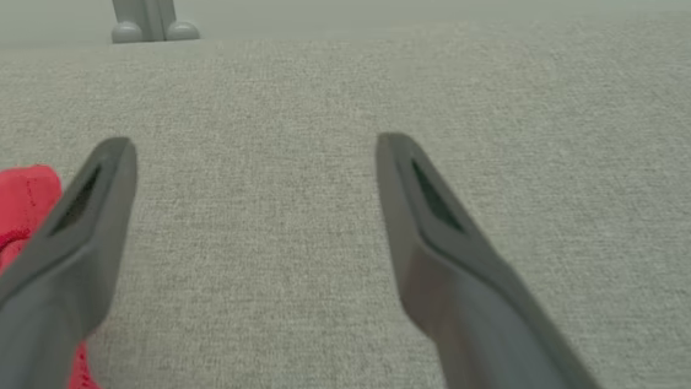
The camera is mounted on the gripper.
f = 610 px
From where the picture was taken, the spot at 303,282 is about 0.237 m away.
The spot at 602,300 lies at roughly 0.239 m from the camera.
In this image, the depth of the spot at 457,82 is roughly 0.347 m.
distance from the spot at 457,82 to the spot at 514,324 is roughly 0.280 m
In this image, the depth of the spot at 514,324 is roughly 0.081 m.
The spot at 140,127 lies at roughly 0.309 m from the camera.
